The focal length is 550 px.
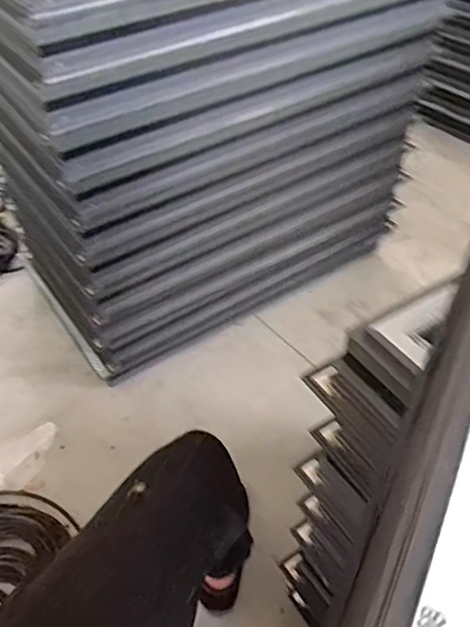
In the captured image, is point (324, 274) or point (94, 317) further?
point (324, 274)

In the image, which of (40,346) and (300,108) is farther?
(40,346)

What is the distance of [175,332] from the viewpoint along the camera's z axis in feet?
4.22

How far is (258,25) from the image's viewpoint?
98.8 centimetres

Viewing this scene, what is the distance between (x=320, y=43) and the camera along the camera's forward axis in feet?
3.58

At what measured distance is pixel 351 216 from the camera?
1.48 metres

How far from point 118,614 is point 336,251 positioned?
3.901 feet

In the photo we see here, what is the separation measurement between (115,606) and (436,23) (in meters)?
1.26

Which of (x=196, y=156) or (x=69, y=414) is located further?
(x=69, y=414)

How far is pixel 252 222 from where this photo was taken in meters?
1.25

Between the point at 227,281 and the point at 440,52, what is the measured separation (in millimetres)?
693

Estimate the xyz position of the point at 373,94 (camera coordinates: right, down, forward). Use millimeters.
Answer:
(306, -484, 1253)

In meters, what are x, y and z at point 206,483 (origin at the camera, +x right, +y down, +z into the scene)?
(-0.029, 0.175, 0.554)

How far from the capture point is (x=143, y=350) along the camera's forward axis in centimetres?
124.1

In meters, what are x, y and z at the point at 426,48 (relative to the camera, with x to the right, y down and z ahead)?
(0.418, -0.576, 1.243)

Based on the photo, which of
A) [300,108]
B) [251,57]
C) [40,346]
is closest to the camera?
[251,57]

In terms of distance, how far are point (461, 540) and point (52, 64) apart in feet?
2.57

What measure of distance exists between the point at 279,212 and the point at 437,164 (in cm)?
67.4

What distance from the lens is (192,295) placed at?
4.137 feet

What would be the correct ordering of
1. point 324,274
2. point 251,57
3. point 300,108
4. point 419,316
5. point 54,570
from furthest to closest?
point 324,274 → point 300,108 → point 251,57 → point 54,570 → point 419,316

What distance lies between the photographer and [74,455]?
3.725 ft

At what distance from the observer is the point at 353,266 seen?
158.1cm

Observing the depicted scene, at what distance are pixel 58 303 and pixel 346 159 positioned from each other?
77.6cm
